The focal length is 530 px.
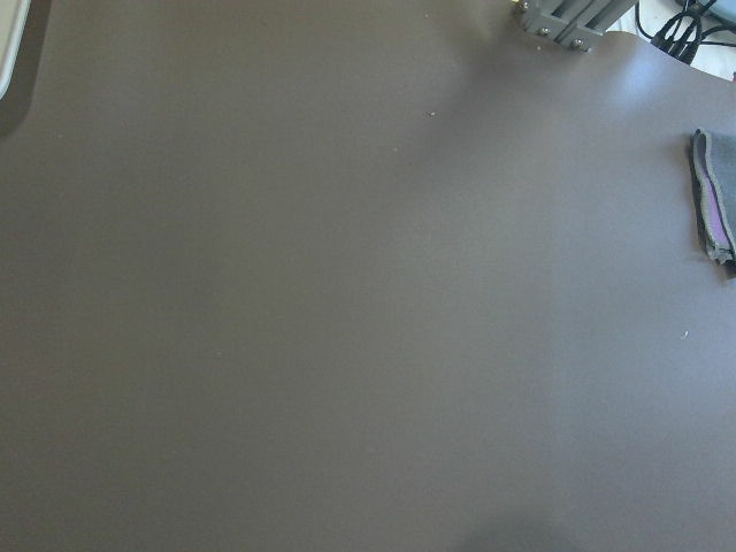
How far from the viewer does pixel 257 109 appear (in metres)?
0.35

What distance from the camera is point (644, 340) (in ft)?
1.35

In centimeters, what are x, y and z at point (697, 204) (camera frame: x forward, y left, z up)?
(46.4, -28.6, 6.5)

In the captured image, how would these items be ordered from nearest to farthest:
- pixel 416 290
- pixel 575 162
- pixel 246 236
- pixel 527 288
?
pixel 246 236
pixel 416 290
pixel 527 288
pixel 575 162

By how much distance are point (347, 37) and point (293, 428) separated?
275 mm

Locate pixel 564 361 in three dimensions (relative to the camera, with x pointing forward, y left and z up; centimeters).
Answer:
(38.4, -14.0, -5.9)

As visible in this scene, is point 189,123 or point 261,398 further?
point 189,123

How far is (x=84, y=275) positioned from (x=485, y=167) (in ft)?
0.91

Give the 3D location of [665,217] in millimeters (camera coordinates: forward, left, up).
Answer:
(448, -249, 51)

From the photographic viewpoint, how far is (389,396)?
33.7cm

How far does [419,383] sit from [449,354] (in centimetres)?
2.9

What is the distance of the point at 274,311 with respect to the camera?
1.069 feet

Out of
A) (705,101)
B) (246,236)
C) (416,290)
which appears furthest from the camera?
(705,101)

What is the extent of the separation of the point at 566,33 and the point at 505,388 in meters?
0.29

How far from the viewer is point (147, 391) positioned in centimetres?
29.4

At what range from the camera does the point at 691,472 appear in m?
0.40

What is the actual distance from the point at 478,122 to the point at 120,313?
284 millimetres

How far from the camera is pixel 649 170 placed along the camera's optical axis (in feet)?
1.49

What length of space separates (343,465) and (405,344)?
0.275 ft

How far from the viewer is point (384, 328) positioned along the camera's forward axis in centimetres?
34.6

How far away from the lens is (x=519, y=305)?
0.38m

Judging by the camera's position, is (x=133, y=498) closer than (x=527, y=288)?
Yes

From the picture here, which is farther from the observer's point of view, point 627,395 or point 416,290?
point 627,395
